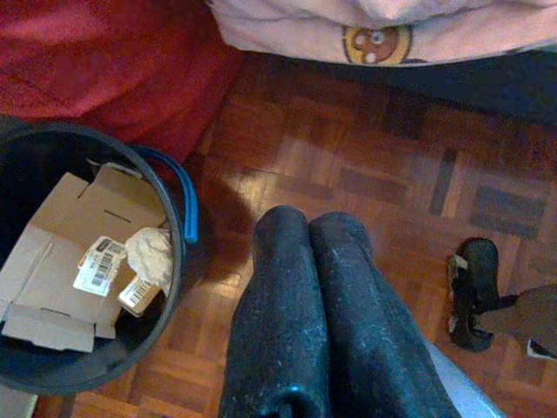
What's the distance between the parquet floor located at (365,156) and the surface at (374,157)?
17 mm

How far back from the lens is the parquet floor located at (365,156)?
669 mm

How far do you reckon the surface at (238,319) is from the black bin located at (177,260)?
347 mm

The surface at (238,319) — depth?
63 mm

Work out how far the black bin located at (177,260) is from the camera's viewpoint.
391 mm

